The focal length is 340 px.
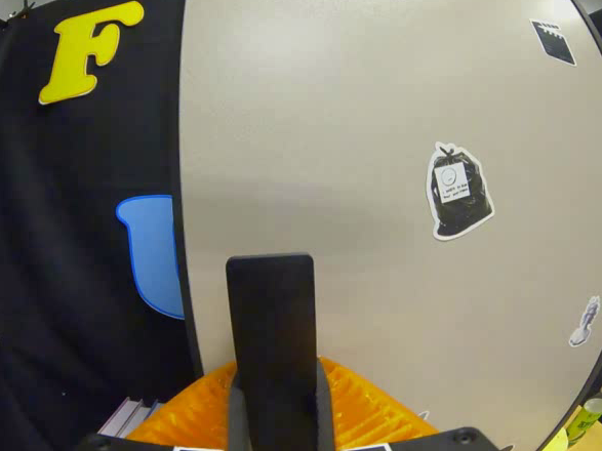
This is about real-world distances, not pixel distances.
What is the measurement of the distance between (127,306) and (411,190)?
0.696 meters

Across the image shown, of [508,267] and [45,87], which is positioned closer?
[508,267]

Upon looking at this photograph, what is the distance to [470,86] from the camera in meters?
0.166

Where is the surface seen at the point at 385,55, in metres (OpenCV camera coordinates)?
(0.048, -0.108, 0.161)

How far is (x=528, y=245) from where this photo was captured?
0.176m

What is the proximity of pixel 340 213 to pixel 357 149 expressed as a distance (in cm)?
3.9

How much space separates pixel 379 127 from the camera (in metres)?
0.165

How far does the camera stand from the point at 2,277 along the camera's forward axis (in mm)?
583

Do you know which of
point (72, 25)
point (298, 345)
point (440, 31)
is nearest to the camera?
point (298, 345)

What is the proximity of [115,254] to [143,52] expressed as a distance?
52.6 cm

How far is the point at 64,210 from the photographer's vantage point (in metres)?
0.626

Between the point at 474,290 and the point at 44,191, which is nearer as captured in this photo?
the point at 474,290

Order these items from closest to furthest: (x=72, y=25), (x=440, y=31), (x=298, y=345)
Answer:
1. (x=298, y=345)
2. (x=440, y=31)
3. (x=72, y=25)

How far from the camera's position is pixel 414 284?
17.4 cm

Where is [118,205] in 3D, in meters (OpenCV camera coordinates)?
(-0.389, -0.048, 0.643)

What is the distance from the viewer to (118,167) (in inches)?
24.91

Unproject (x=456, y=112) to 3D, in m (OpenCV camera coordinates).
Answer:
(0.090, -0.073, 0.167)

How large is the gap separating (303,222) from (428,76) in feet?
0.393

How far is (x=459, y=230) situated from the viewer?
173 mm

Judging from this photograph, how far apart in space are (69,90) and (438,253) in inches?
32.74

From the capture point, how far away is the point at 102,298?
0.647m

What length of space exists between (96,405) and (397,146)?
0.957m
